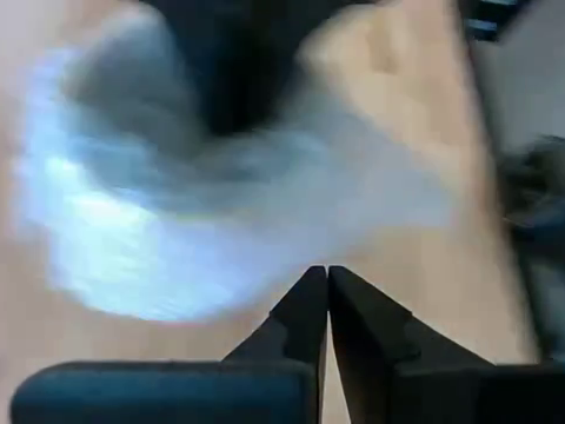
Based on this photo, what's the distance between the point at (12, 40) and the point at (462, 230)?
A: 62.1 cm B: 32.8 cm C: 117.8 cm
B
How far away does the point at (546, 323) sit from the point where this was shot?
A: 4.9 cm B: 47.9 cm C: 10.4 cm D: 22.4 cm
D
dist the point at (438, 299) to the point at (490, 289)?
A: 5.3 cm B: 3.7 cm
B
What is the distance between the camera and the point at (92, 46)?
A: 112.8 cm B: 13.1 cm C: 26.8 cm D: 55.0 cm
C
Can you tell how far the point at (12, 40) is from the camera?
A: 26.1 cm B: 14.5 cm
A
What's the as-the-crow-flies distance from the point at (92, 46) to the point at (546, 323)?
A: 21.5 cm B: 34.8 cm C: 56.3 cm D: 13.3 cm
B
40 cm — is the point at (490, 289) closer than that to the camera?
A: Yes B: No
A
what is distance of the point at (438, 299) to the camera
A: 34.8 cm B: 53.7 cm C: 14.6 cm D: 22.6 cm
D
